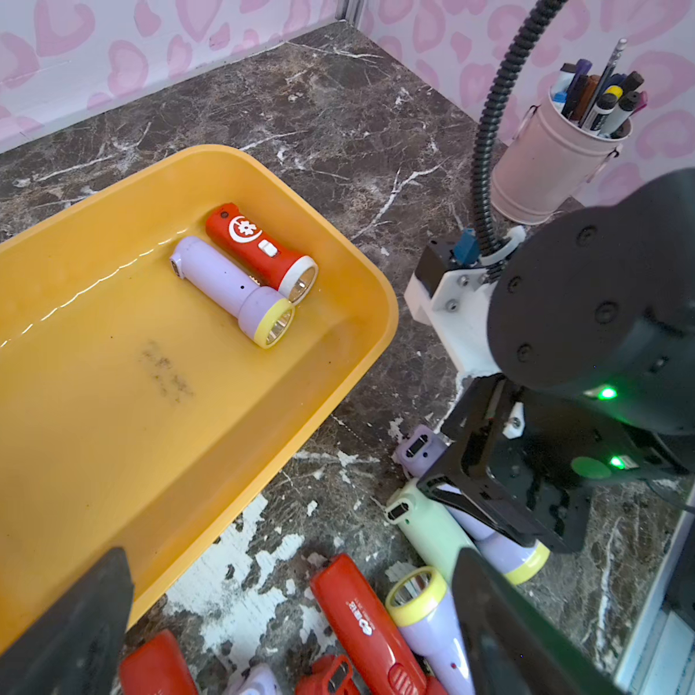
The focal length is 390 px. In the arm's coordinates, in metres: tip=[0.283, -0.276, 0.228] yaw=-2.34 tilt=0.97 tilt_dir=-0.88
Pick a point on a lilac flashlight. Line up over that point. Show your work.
Lilac flashlight: at (262, 310)
Spot straight below the gripper: (244, 568)
Offset right in the picture ~ 0.002 m
Offset up in the picture ~ 0.176 m
Picture right, in the arm's axes = (cos(yaw), sin(yaw)) = (cos(-2.34), sin(-2.34)) = (-0.696, -0.718)
Picture up, in the arm's axes = (-sin(yaw), cos(yaw)) = (0.718, -0.696)
Move = offset right * picture right + offset up * picture up = 0.002 * (-0.696, -0.718) + 0.176 * (0.718, -0.696) = (0.125, -0.124) m
New position = tip + move = (0.283, -0.276) + (0.125, -0.124) = (0.408, -0.400) m
Distance to move = sqrt(0.125**2 + (-0.124)**2) = 0.176 m
Already lined up (within 0.02 m)? 0.176 >= 0.02, so no
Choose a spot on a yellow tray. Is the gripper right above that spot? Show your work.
Yellow tray: at (50, 413)
Spot straight below the gripper: (244, 568)
Offset right in the picture ~ -0.157 m
Offset up in the picture ~ 0.101 m
Picture right, in the arm's axes = (cos(yaw), sin(yaw)) = (cos(-2.34), sin(-2.34)) = (-0.696, -0.718)
Picture up, in the arm's axes = (-sin(yaw), cos(yaw)) = (0.718, -0.696)
Move = offset right * picture right + offset up * picture up = -0.157 * (-0.696, -0.718) + 0.101 * (0.718, -0.696) = (0.182, 0.042) m
New position = tip + move = (0.283, -0.276) + (0.182, 0.042) = (0.465, -0.234) m
Distance to move = sqrt(0.182**2 + 0.042**2) = 0.187 m
Lined up (within 0.02 m)? 0.187 >= 0.02, so no
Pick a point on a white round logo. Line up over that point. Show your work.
White round logo: at (242, 230)
Spot straight below the gripper: (244, 568)
Offset right in the picture ~ -0.018 m
Offset up in the picture ~ 0.266 m
Picture right, in the arm's axes = (cos(yaw), sin(yaw)) = (cos(-2.34), sin(-2.34)) = (-0.696, -0.718)
Picture up, in the arm's axes = (-sin(yaw), cos(yaw)) = (0.718, -0.696)
Move = offset right * picture right + offset up * picture up = -0.018 * (-0.696, -0.718) + 0.266 * (0.718, -0.696) = (0.204, -0.172) m
New position = tip + move = (0.283, -0.276) + (0.204, -0.172) = (0.487, -0.448) m
Distance to move = sqrt(0.204**2 + (-0.172)**2) = 0.267 m
Already lined up (within 0.02 m)? 0.267 >= 0.02, so no
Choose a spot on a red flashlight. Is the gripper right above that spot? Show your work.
Red flashlight: at (366, 631)
Spot straight below the gripper: (244, 568)
Offset right in the picture ~ 0.077 m
Offset up in the picture ~ -0.033 m
Picture right, in the arm's axes = (cos(yaw), sin(yaw)) = (cos(-2.34), sin(-2.34)) = (-0.696, -0.718)
Picture up, in the arm's axes = (-sin(yaw), cos(yaw)) = (0.718, -0.696)
Move = offset right * picture right + offset up * picture up = 0.077 * (-0.696, -0.718) + (-0.033) * (0.718, -0.696) = (-0.077, -0.032) m
New position = tip + move = (0.283, -0.276) + (-0.077, -0.032) = (0.206, -0.308) m
Distance to move = sqrt((-0.077)**2 + (-0.032)**2) = 0.083 m
Lined up (within 0.02 m)? 0.083 >= 0.02, so no
